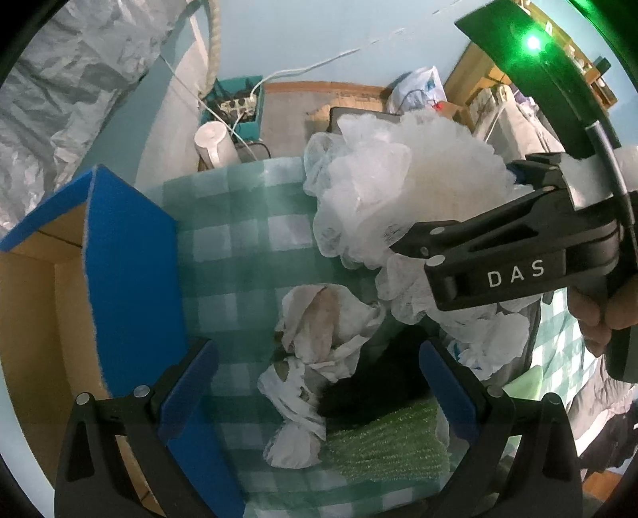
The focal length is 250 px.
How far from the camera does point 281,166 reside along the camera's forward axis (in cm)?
20.7

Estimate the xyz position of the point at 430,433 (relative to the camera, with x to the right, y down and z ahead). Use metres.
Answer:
(0.080, 0.117, 0.129)

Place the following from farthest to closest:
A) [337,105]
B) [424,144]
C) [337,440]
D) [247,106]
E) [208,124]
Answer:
[337,105] > [247,106] > [208,124] > [337,440] > [424,144]

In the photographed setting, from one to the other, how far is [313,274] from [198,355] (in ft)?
0.403

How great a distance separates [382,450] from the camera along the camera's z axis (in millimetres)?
142

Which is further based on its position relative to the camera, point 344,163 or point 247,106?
point 247,106

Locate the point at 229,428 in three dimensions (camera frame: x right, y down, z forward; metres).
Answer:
(-0.078, 0.143, 0.173)

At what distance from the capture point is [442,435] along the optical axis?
138 millimetres

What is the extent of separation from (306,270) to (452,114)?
113.9cm

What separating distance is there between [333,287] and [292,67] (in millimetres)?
1181

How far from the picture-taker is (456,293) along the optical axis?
7.1 centimetres

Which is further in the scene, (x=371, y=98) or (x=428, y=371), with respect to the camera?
(x=371, y=98)

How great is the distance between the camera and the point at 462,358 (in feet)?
0.461

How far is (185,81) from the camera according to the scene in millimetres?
622

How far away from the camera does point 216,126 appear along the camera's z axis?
0.697m

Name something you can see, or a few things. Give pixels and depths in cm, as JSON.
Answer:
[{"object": "knotted white cloth", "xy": [319, 358], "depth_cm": 15.4}, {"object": "black cloth", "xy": [379, 386], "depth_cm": 14.9}, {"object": "green checked tablecloth", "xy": [239, 259], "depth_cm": 19.6}, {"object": "pouf", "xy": [398, 191], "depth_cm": 12.0}, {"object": "green knit cloth", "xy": [386, 442], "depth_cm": 14.2}]

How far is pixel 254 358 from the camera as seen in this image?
7.27 inches

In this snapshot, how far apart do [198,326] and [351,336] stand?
12.6 cm
